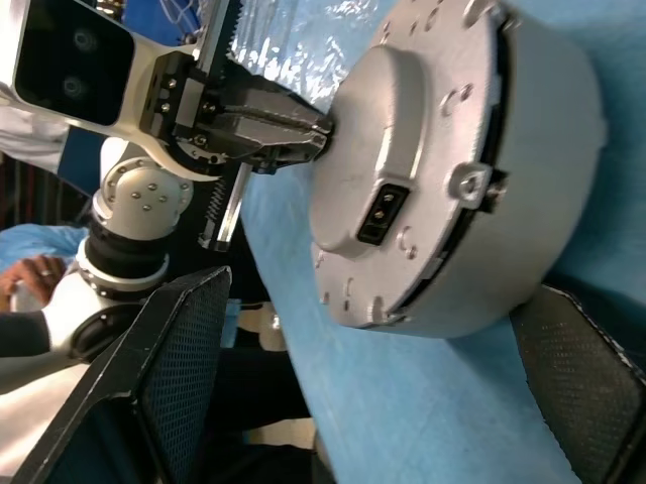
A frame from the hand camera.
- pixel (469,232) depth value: 3 inches
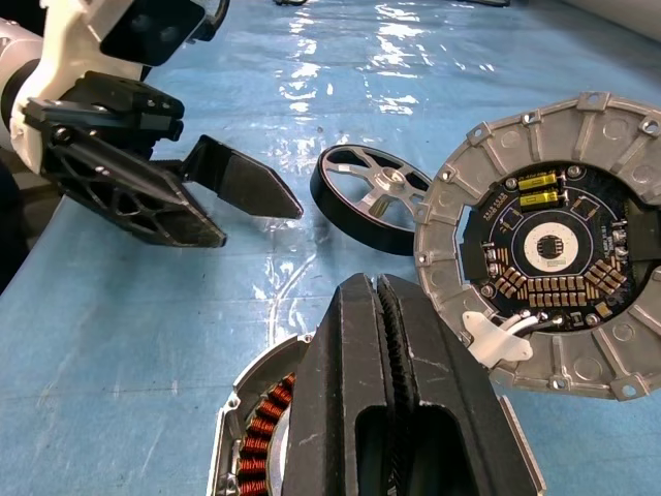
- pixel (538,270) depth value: 5 inches
